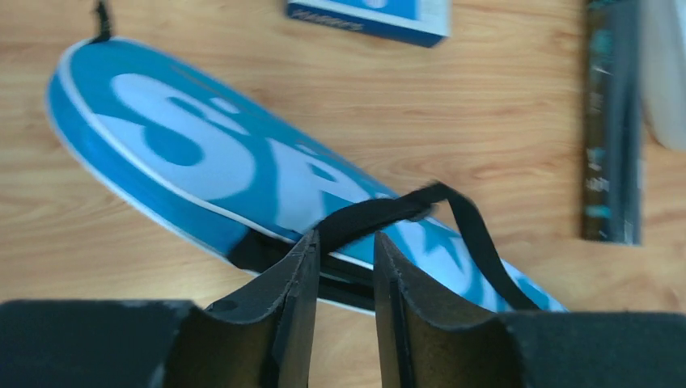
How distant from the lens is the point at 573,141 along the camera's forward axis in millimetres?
525

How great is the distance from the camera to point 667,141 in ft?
1.860

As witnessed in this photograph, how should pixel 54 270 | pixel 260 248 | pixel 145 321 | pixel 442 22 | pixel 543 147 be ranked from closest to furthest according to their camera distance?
pixel 145 321, pixel 260 248, pixel 54 270, pixel 442 22, pixel 543 147

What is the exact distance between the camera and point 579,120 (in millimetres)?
531

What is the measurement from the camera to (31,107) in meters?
0.303

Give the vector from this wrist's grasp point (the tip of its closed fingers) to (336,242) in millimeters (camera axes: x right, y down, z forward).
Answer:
(-5, 3, 10)

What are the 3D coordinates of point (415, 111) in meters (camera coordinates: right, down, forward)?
(0.082, -0.108, 0.434)

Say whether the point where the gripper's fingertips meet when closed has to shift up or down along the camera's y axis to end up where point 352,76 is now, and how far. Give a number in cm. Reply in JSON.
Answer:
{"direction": "up", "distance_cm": 15.9}

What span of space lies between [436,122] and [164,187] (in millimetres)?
360

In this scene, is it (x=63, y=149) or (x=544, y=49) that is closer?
(x=63, y=149)

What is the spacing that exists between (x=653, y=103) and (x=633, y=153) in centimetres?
16.2

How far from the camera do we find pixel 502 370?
0.116ft

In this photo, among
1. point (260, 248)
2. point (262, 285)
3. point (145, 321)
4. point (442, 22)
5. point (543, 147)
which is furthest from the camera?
point (543, 147)

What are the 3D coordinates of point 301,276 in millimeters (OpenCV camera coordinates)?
(-13, 22, 97)

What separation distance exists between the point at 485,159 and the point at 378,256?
0.391m

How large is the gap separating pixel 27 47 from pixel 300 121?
247mm

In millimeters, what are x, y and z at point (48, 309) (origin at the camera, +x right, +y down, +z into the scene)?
(-29, 11, 34)

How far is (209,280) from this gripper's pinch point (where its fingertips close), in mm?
251

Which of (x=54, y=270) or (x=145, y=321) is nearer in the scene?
(x=145, y=321)

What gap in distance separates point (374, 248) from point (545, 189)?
1.518ft

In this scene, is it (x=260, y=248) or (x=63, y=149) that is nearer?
(x=260, y=248)

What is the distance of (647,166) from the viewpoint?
22.88 inches

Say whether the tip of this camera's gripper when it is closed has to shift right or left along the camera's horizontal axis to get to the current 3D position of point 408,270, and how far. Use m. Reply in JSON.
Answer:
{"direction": "right", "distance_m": 0.018}

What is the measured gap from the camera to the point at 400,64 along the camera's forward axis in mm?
429

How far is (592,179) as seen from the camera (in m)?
0.503

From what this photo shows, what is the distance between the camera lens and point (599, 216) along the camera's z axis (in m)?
0.488

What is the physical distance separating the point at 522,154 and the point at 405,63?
0.211 meters
